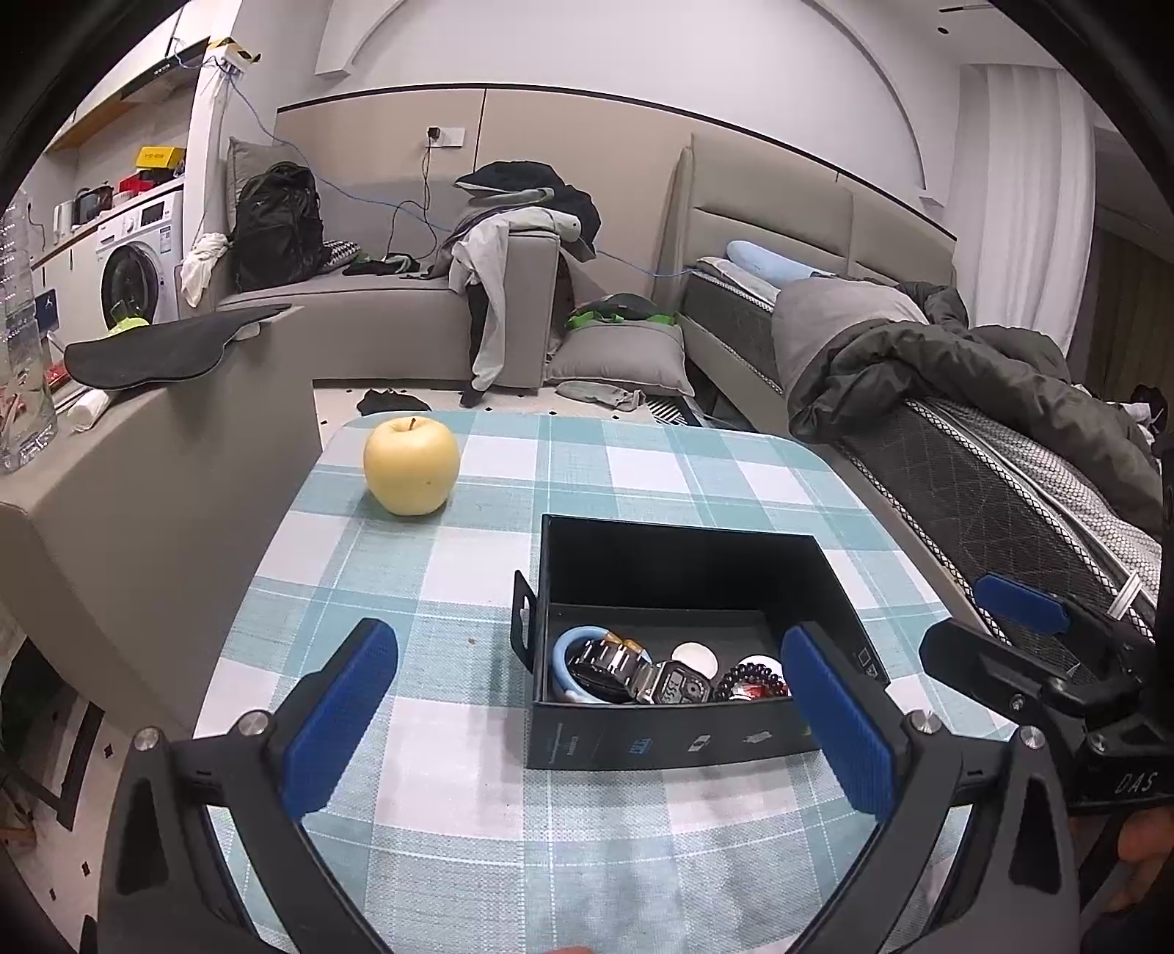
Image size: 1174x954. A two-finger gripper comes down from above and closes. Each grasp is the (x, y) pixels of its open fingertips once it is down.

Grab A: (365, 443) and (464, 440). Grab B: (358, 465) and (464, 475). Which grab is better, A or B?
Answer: B

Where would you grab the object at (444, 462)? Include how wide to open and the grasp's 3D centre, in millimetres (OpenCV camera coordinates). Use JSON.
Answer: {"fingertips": [[356, 470], [469, 460]], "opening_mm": 89, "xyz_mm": [-131, -27, 322]}

